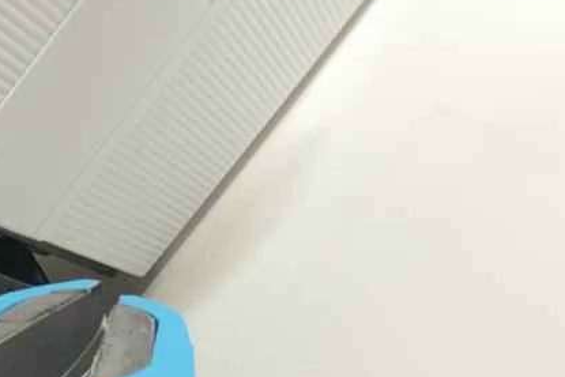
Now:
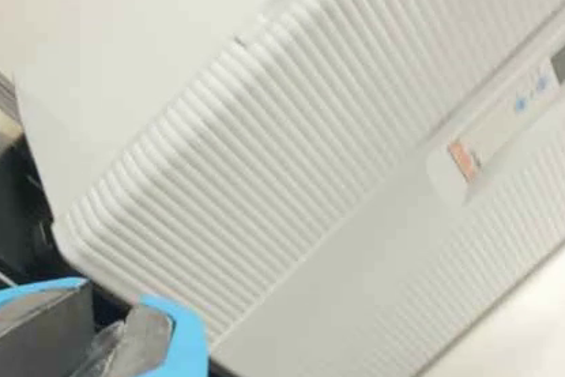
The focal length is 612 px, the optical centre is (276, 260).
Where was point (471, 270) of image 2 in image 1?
[239, 79]
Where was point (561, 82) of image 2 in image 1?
out of view
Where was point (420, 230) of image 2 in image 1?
[168, 32]
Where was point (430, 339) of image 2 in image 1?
[212, 161]
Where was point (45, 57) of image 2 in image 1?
out of view
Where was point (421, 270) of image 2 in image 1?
[181, 81]
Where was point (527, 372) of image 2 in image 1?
[306, 179]
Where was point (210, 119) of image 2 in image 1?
out of view
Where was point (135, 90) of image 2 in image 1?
out of view
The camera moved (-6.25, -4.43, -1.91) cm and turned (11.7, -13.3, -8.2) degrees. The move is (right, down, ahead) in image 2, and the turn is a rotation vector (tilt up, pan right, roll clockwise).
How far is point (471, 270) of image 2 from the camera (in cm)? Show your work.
In image 1: (239, 79)
Lens distortion: small
With the camera's turn undone = (239, 79) rotated by (-11.7, 13.3, 8.2) degrees = (398, 214)
Parallax in x = 398 - 471 = -73 px
Pixels from centre = 398 - 276 = 122 px
Depth = (focal length · move right - pixels from centre · move ahead) / parallax = (612 · (-6.25) - 122 · (-1.91)) / (-73) = (-3825 - (-233.02)) / (-73) = -3591.98 / (-73) = 49.2 cm
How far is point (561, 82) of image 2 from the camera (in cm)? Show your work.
In image 1: out of view, so can't triangulate
Depth ≈ 42.9 cm
